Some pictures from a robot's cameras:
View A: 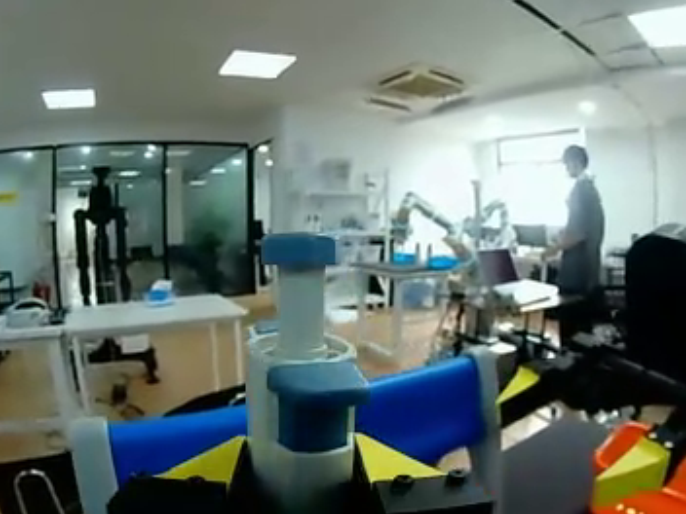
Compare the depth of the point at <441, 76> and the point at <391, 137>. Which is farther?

The point at <391, 137>.

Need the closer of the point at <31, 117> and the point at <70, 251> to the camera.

The point at <31, 117>.

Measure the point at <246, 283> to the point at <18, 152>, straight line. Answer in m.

Roughly 3.96 m.

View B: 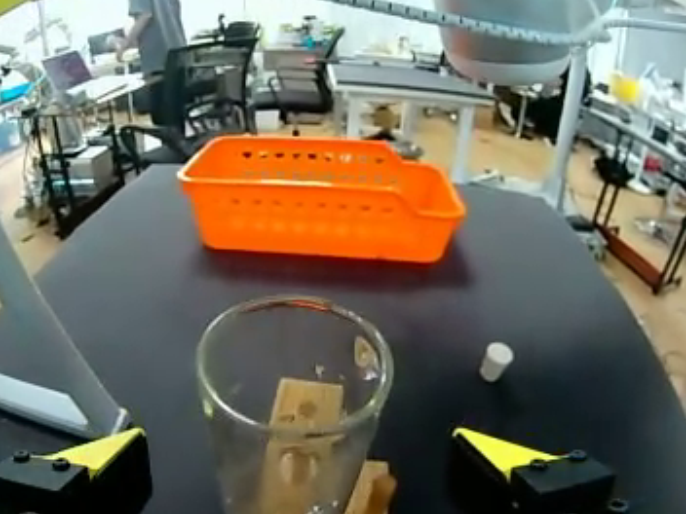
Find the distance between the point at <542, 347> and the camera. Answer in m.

Roughly 0.35 m.

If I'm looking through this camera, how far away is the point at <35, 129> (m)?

Roughly 1.54 m.

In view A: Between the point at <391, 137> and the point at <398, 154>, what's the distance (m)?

Roughly 0.26 m.

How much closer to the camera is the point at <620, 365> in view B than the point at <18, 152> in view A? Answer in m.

3.95 m.

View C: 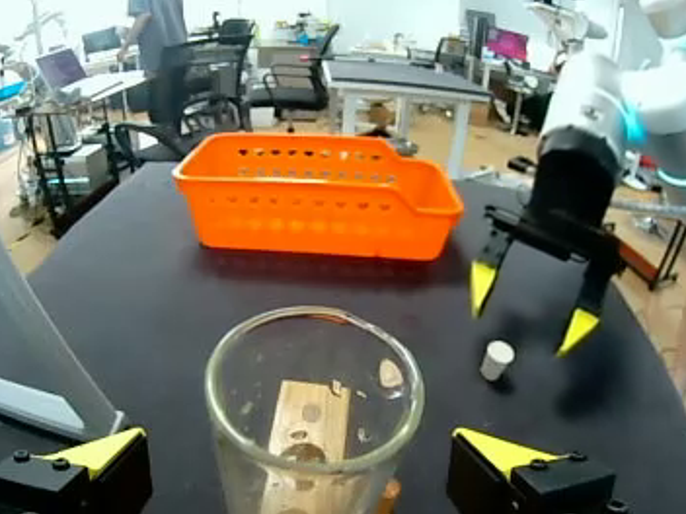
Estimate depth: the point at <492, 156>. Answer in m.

Roughly 3.41 m.

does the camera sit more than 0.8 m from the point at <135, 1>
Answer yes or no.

Yes.

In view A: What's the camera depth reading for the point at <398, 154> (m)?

Roughly 5.46 m.

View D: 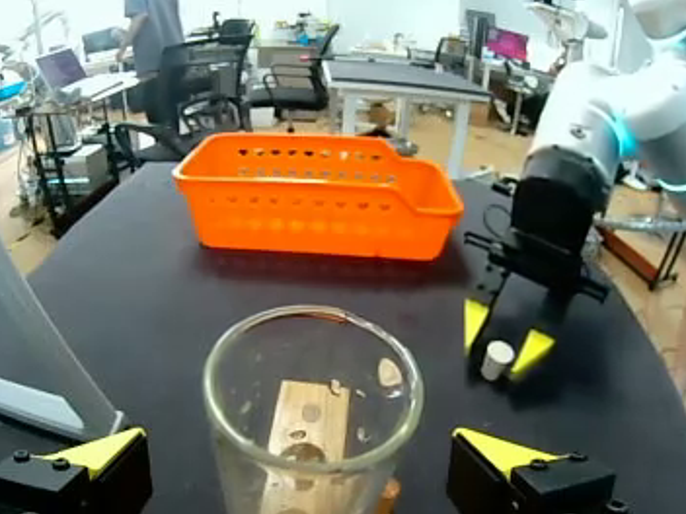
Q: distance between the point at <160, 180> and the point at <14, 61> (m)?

Roughly 2.27 m.

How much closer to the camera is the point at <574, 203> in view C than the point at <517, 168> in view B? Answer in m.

3.00 m.

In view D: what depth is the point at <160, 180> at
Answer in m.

Roughly 0.59 m.

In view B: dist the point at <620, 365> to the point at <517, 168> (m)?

Roughly 3.34 m.

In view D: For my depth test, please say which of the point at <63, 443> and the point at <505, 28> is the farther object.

The point at <505, 28>.

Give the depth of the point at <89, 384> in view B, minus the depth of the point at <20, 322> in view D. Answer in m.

0.04 m.

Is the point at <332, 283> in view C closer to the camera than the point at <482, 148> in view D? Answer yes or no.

Yes.

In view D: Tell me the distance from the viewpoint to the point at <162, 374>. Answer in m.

Roughly 0.28 m.

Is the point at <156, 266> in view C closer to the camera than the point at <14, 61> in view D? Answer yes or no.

Yes.

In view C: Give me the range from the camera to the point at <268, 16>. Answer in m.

Roughly 4.34 m.

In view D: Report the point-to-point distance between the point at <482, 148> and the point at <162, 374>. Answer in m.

Roughly 3.73 m.

